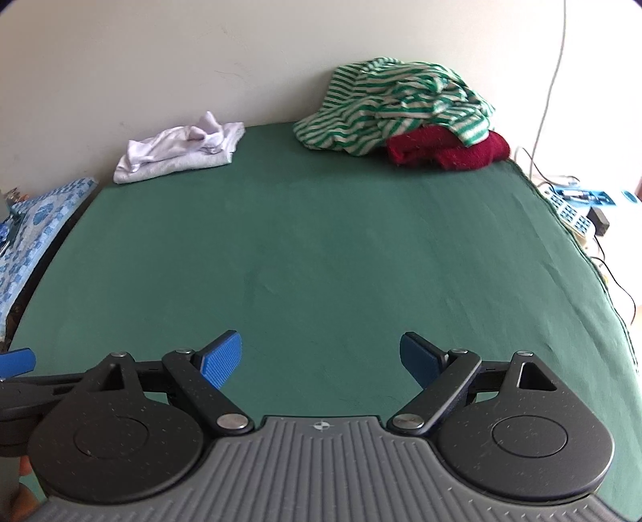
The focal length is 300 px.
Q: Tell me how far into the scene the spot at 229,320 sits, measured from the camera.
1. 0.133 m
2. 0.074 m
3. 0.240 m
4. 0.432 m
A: 3. 0.240 m
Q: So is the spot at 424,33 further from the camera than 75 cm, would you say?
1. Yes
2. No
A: 2. No
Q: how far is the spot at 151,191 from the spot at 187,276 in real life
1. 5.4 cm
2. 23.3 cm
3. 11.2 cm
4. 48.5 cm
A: 2. 23.3 cm
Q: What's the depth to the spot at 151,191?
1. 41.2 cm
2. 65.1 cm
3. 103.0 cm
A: 1. 41.2 cm
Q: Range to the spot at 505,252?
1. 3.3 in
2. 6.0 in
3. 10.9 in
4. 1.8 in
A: 3. 10.9 in
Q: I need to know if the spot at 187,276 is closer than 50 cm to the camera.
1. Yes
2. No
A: 1. Yes
